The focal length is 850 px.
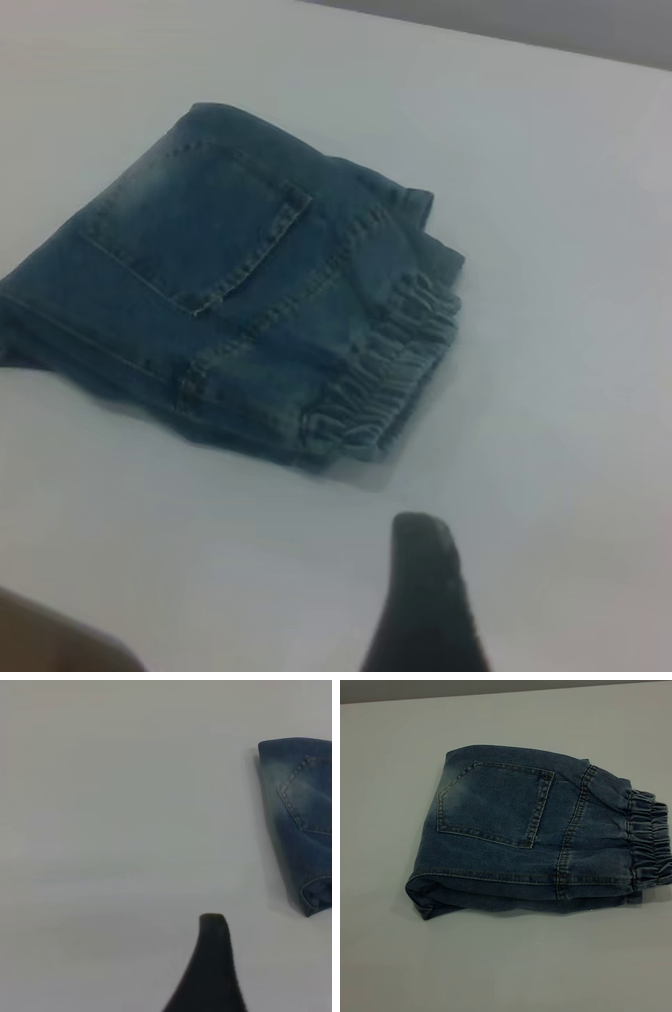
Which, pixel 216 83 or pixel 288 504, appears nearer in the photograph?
pixel 288 504

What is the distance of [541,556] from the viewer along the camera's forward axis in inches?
17.29

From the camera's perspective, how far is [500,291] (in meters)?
0.545

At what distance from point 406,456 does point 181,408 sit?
12.9 centimetres

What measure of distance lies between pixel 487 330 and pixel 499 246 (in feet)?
0.232

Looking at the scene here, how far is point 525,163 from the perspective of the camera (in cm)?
61.5

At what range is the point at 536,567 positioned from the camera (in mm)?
435

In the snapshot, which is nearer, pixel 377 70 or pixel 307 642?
pixel 307 642

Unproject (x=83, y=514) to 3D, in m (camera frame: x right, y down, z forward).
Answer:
(-0.136, 0.097, 0.455)

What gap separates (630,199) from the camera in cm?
59.2

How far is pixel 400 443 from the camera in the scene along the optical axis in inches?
18.82

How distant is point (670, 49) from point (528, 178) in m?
0.241

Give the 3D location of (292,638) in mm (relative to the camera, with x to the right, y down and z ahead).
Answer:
(-21, 147, 413)

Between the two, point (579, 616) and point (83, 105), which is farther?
point (83, 105)

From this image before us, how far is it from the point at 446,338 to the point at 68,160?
1.049ft

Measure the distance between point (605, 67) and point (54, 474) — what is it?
1.678 feet

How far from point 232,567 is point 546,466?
0.177 meters

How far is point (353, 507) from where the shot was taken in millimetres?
455

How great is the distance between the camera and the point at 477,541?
1.457ft

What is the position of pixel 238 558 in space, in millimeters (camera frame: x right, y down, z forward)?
(-50, 116, 438)

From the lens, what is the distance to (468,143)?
2.064 ft
